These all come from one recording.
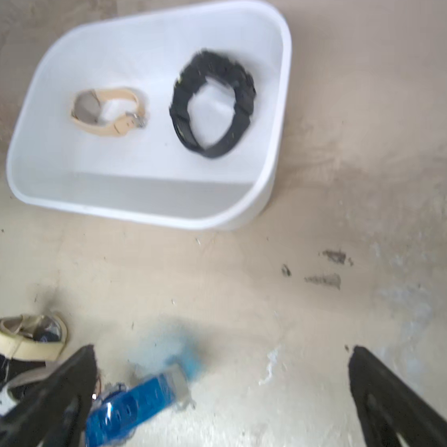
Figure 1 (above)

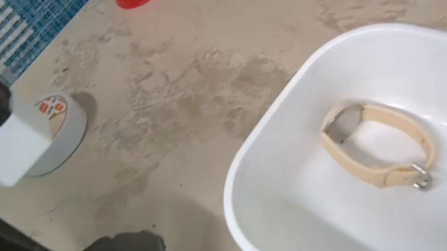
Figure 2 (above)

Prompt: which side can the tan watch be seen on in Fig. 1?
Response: Left.

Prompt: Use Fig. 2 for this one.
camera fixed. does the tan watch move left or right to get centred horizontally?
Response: Left.

